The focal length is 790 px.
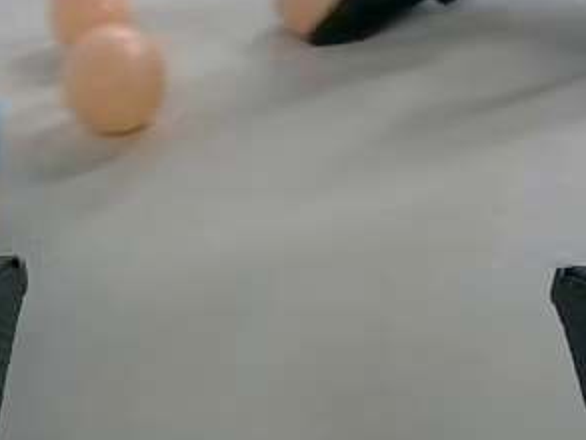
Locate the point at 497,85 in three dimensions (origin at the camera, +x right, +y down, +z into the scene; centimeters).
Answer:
(9.2, -6.2, 36.7)

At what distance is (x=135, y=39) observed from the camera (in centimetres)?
31.9

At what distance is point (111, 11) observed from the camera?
15.11 inches

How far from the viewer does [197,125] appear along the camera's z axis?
1.125 feet

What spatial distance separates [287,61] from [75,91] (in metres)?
0.13

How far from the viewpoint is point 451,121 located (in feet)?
1.11

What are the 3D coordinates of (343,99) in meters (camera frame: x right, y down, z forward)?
(0.022, -0.055, 0.361)

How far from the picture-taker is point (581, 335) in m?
0.10

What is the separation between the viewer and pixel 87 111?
0.32m

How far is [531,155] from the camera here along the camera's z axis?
0.31 metres

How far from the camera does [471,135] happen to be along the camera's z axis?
0.33m

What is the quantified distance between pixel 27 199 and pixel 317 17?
0.18m

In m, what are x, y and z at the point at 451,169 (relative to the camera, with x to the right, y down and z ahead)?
(0.059, -0.019, 0.304)

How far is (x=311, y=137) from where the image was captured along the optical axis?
0.33m
